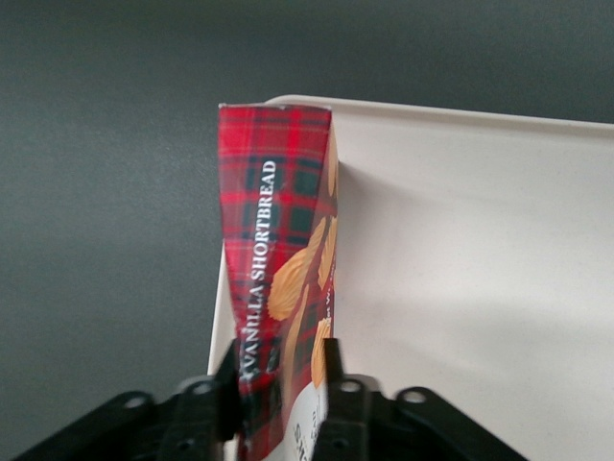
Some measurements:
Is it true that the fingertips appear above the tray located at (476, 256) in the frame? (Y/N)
N
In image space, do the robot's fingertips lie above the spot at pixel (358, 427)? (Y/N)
Y
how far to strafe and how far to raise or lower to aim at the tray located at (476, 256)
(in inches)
right: 4.4 in; up: 1.2 in
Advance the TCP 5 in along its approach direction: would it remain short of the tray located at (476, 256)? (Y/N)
N
